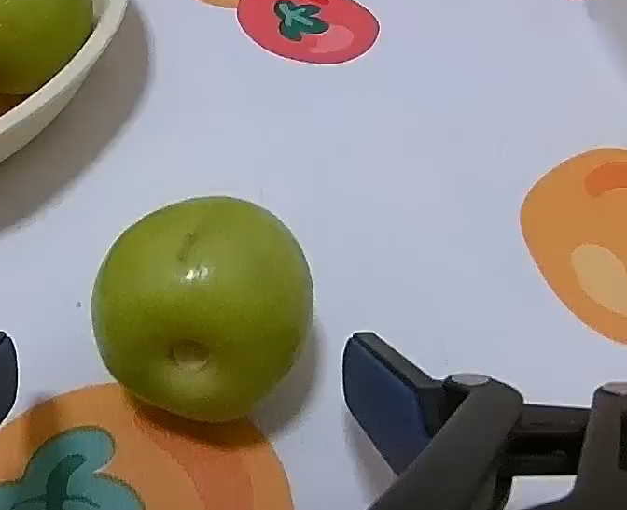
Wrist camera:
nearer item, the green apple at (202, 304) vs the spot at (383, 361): the spot at (383, 361)
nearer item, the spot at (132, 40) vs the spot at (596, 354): the spot at (596, 354)
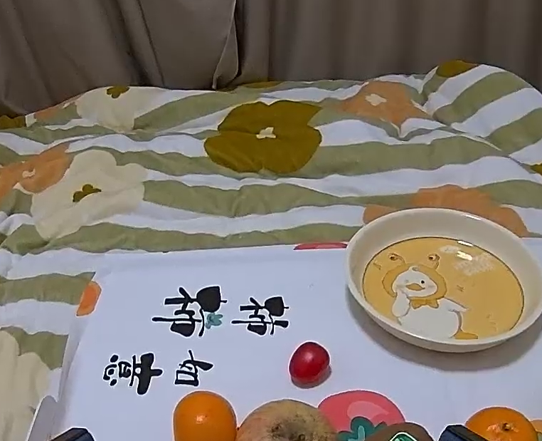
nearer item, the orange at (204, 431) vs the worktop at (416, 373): the orange
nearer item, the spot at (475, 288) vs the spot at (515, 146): the spot at (475, 288)
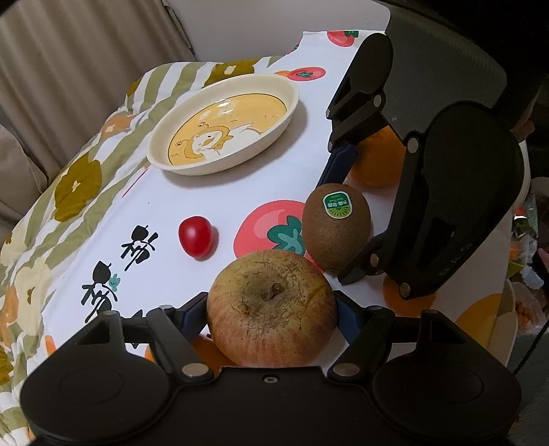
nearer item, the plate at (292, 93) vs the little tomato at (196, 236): the little tomato
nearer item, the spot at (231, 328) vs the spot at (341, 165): the spot at (231, 328)
